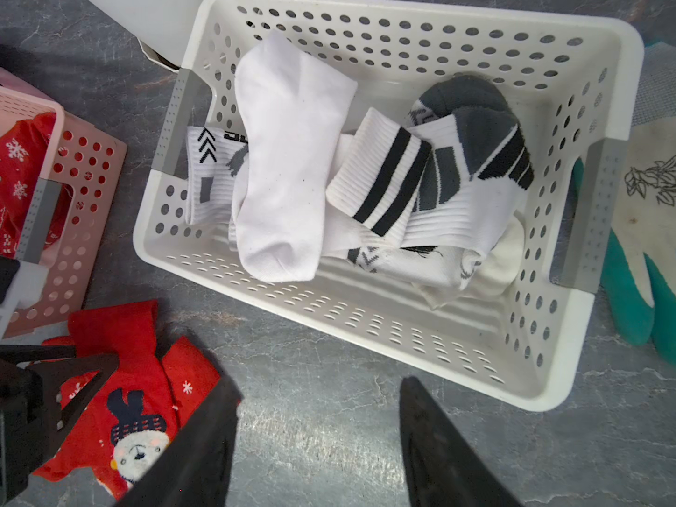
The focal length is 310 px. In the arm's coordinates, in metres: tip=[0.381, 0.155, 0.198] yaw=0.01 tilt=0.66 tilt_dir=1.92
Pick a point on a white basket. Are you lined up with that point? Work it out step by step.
White basket: pixel (563, 64)
Where the gripper would land, going straight down: (357, 335)
Gap right in the image: about 0.134 m
Gap up in the image: about 0.164 m
Image right, in the arm's axes = (cos(yaw), sin(yaw)) = (cos(0.01), sin(0.01)) = (1.000, 0.010)
Image up, in the arm's axes = (-sin(yaw), cos(yaw)) = (-0.010, 1.000)
Move = gap right * image right + gap up * image up = 0.134 * (1.000, 0.010) + 0.164 * (-0.010, 1.000) = (0.132, 0.165) m
Goal = tip + move = (0.381, 0.155) + (0.132, 0.165) = (0.513, 0.320) m
Length of the move = sqrt(0.132^2 + 0.165^2) = 0.211 m
Lined up (within 0.02 m)? 0.211 >= 0.02, so no
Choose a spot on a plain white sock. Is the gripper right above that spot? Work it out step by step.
Plain white sock: pixel (292, 95)
Where the gripper would land, going straight down: (357, 335)
Gap right in the image: about -0.047 m
Gap up in the image: about 0.156 m
Image right, in the arm's axes = (cos(yaw), sin(yaw)) = (cos(0.01), sin(0.01)) = (1.000, 0.010)
Image up, in the arm's axes = (-sin(yaw), cos(yaw)) = (-0.010, 1.000)
Move = gap right * image right + gap up * image up = -0.047 * (1.000, 0.010) + 0.156 * (-0.010, 1.000) = (-0.049, 0.156) m
Goal = tip + move = (0.381, 0.155) + (-0.049, 0.156) = (0.332, 0.311) m
Length of the move = sqrt((-0.049)^2 + 0.156^2) = 0.164 m
Lined up (within 0.02 m)? 0.164 >= 0.02, so no
